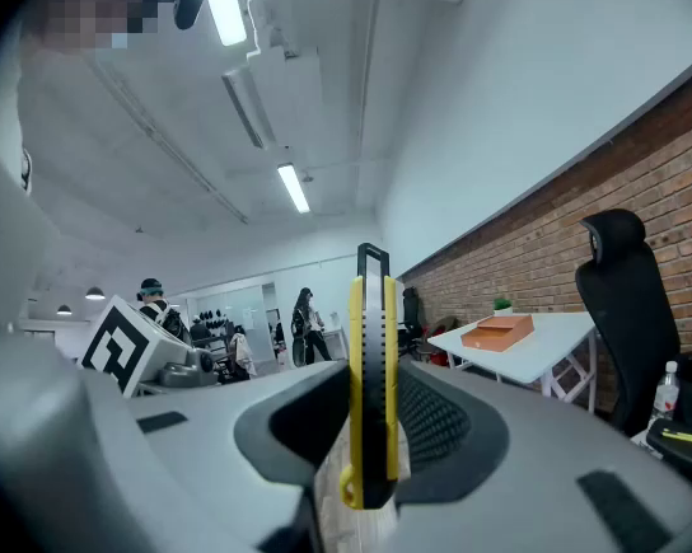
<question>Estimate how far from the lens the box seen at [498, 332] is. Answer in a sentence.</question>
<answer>Measured from the camera, the box seen at [498, 332] is 28.3 in away.</answer>
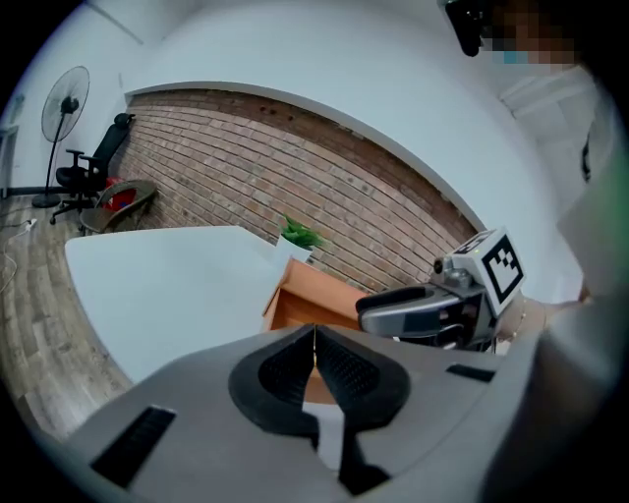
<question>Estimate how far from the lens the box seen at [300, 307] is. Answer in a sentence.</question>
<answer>Measured from the camera, the box seen at [300, 307] is 9.5 in away.</answer>
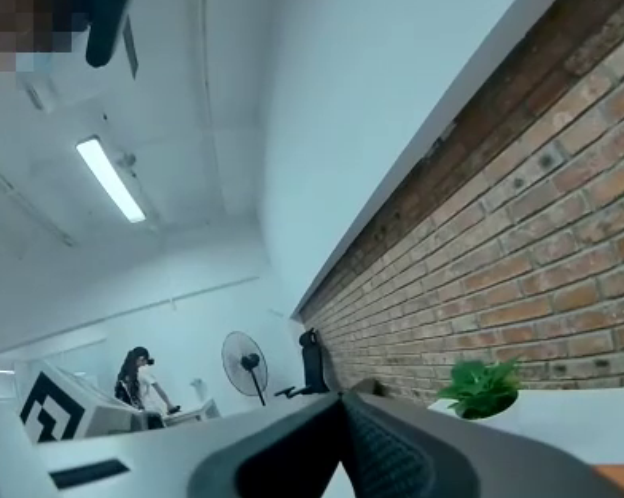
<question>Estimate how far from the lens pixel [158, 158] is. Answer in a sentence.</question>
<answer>Measured from the camera, pixel [158, 158] is 92.3 in away.</answer>
